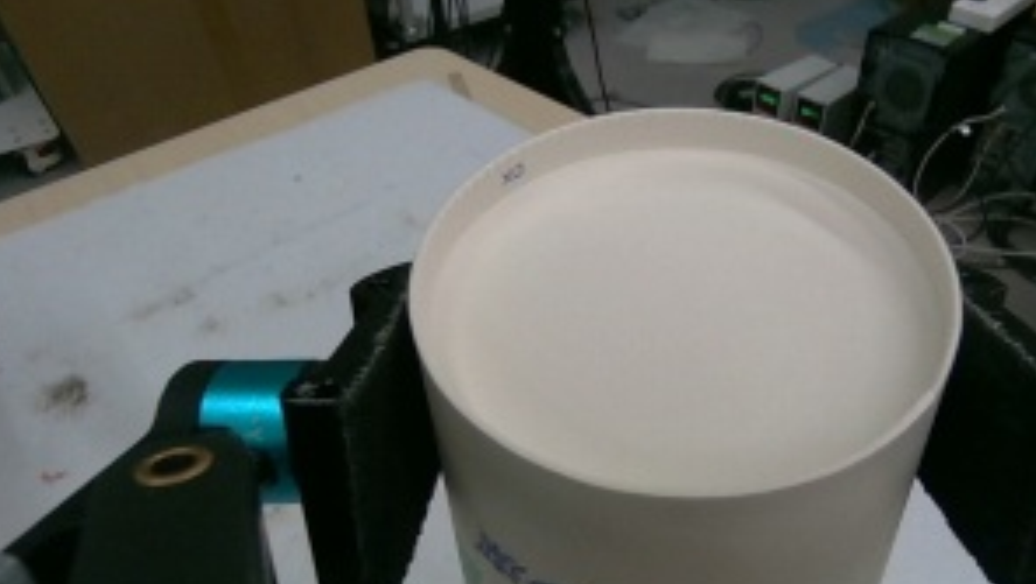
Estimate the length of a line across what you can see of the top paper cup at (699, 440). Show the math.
Actual size ≈ 5.0 cm
Opposite edges: (439, 440), (925, 440)
Apparent size = 925 - 439 = 486 px
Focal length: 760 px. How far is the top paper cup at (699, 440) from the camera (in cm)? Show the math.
Depth = focal length · actual size / apparent size = 760 · 5.0 / 486 = 7.8 cm
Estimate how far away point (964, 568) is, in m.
0.308
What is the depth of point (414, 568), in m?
0.310
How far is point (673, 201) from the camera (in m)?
0.097
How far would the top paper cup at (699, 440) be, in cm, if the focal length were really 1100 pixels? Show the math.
Depth = focal length · actual size / apparent size = 1100 · 5.0 / 486 = 11.3 cm
